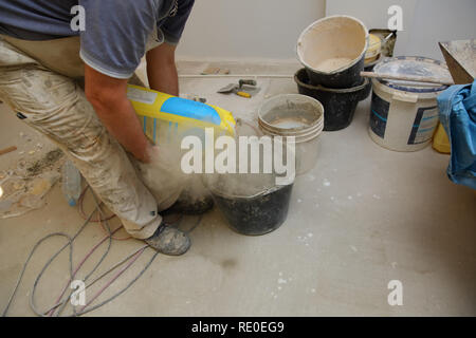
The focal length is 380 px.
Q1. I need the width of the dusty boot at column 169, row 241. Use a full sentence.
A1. The width of the dusty boot at column 169, row 241 is 10 centimeters.

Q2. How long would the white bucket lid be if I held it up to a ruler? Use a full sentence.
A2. Physically, the white bucket lid is about 32 centimeters in length.

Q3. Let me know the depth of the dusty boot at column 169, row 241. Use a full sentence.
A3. In this image, the depth of the dusty boot at column 169, row 241 is roughly 137 centimeters.

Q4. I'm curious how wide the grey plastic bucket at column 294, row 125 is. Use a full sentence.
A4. The width across the grey plastic bucket at column 294, row 125 works out to 26 centimeters.

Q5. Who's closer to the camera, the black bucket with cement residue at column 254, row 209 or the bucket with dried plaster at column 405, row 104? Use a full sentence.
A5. The black bucket with cement residue at column 254, row 209 and the bucket with dried plaster at column 405, row 104 differ in depth, and the closer of them is the black bucket with cement residue.

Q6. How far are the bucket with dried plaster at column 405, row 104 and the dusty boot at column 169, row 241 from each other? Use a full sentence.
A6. The estimated distance from the dusty boot at column 169, row 241 to the bucket with dried plaster at column 405, row 104 is 105 centimeters.

